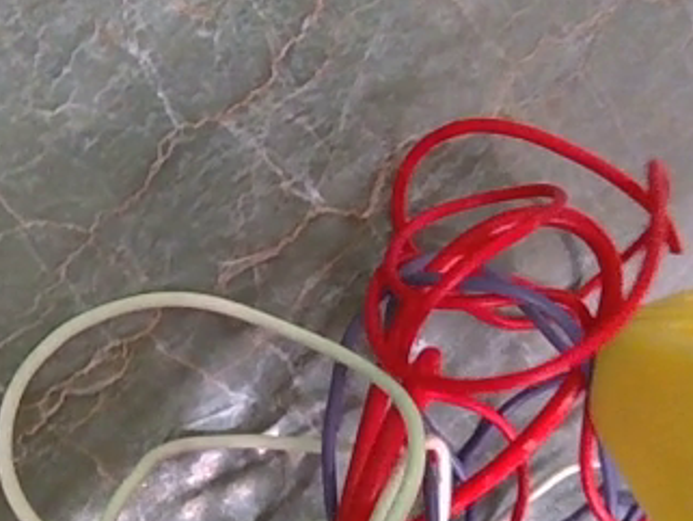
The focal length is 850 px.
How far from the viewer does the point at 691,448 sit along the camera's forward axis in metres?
0.097

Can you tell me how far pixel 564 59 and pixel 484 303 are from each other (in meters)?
0.042

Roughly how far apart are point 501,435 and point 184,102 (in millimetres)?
75

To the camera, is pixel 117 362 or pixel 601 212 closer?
pixel 117 362

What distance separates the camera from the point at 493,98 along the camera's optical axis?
0.133m

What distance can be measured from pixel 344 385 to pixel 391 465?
0.016 metres

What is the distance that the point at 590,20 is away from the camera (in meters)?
0.142

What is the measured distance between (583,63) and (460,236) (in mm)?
42

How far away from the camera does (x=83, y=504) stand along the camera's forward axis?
0.348 ft

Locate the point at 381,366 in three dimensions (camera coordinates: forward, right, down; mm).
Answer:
(116, 4, 14)

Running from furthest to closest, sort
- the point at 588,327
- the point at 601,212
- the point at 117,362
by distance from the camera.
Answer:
the point at 601,212
the point at 588,327
the point at 117,362

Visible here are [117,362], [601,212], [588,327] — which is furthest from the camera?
[601,212]

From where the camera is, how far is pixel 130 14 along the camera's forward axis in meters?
0.101

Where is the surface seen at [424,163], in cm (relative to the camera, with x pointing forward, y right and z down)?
(12.8, 1.1, -1.4)

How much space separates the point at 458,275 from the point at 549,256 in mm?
33

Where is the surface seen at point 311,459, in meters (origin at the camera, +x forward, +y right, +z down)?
(0.124, -0.005, 0.029)

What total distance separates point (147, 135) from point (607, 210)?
8.3 cm

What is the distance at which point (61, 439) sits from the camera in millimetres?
103

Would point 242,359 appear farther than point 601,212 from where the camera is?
No

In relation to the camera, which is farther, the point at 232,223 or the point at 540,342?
the point at 540,342

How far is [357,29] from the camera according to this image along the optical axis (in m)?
0.118

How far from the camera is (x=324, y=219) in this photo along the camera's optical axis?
0.393 feet

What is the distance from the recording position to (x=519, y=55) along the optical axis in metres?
0.135
